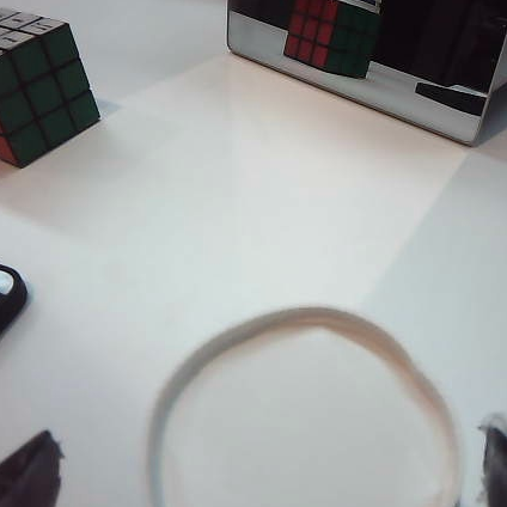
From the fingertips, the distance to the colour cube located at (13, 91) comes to 0.250 metres.
